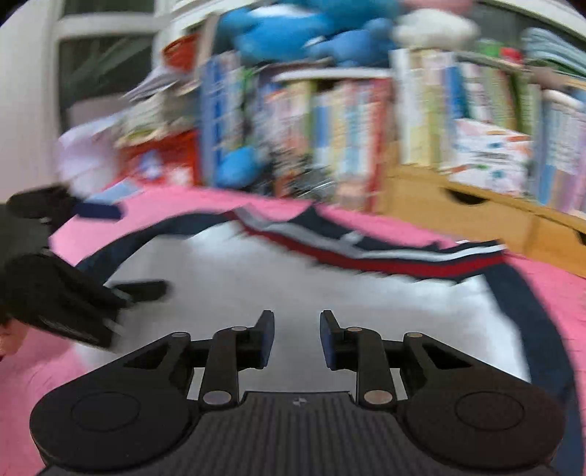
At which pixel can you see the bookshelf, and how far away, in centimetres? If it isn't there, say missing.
x=351, y=139, 42.4 centimetres
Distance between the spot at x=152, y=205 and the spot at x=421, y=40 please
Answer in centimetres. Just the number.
57.6
